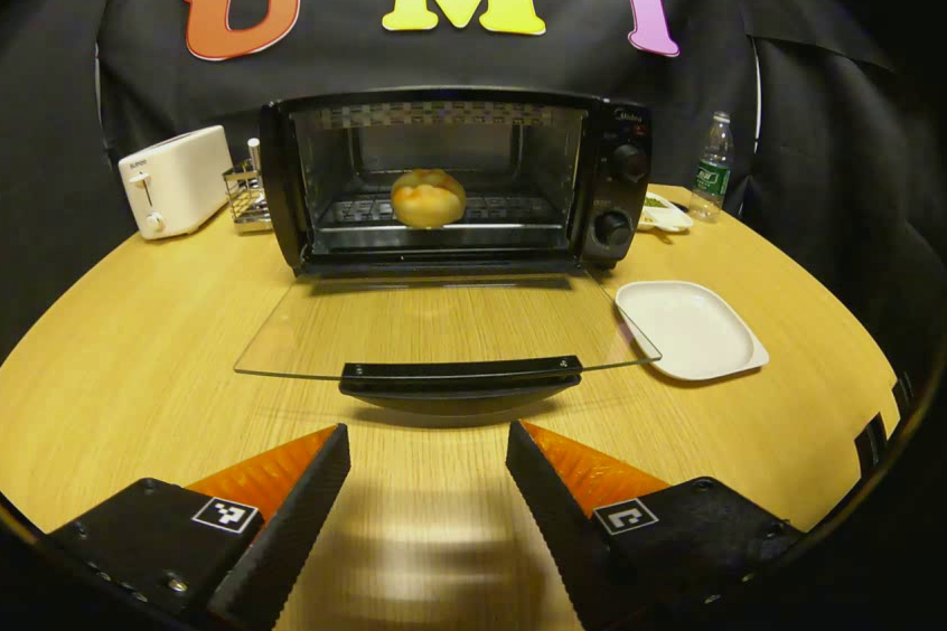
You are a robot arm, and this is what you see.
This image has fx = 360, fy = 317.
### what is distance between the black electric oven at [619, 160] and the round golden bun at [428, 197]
around 162 millimeters

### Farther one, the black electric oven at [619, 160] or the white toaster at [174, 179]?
the white toaster

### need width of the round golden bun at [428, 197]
around 63 millimeters

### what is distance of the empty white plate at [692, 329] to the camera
around 253 millimeters

